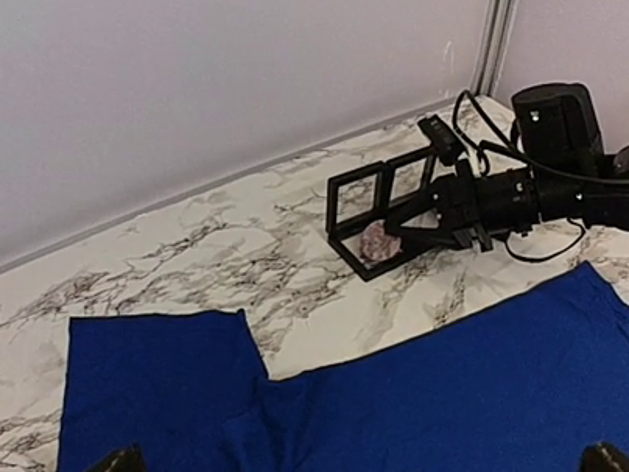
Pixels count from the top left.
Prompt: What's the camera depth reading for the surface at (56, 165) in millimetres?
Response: about 520 millimeters

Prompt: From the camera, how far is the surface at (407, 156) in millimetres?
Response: about 549 millimeters

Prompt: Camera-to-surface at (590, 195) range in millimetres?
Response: about 402 millimeters

